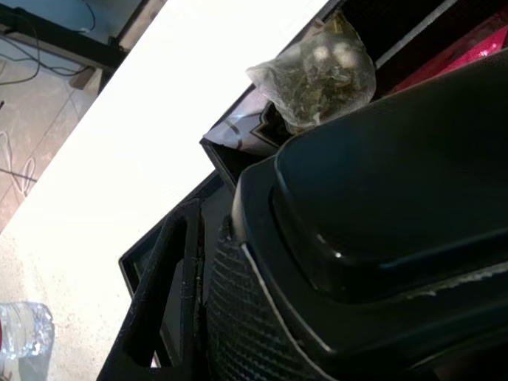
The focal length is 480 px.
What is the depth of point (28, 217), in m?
0.615
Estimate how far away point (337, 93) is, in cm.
21.9
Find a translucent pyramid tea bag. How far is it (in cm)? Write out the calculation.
Position in the image: (319, 76)
Edges: (275, 106), (365, 49)
Size in pixels = √((365 − 275)² + (106 − 49)²) = 107 px
True size ≈ 4.7 cm
Depth = focal length × true size ÷ size in pixels = 480 × 4.7 ÷ 107 = 21.1 cm
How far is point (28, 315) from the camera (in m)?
0.548
